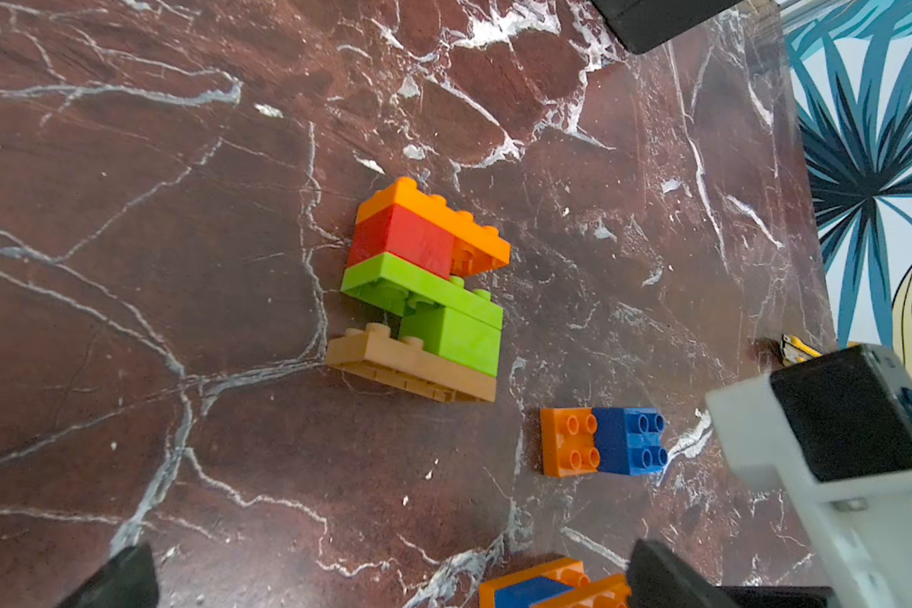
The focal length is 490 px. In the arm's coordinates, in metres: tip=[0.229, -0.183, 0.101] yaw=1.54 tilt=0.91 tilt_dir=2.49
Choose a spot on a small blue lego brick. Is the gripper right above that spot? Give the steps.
Small blue lego brick: pixel (627, 429)
Going straight down, the gripper lands at: (230, 498)
Gap right in the image ≈ 0.195 m
Gap up in the image ≈ 0.018 m
Image right, in the arm's axes = (cos(yaw), sin(yaw)) = (cos(1.54), sin(1.54)) = (0.031, 1.000)
Image up, in the arm's axes = (-sin(yaw), cos(yaw)) = (-1.000, 0.031)
Move = gap right * image right + gap up * image up = 0.195 * (0.031, 1.000) + 0.018 * (-1.000, 0.031) = (-0.012, 0.196) m
New position = tip + move = (0.229, -0.183) + (-0.012, 0.196) = (0.217, 0.013) m
Distance to move = sqrt((-0.012)^2 + 0.196^2) = 0.196 m
Lined up (within 0.02 m)? 0.196 >= 0.02, so no
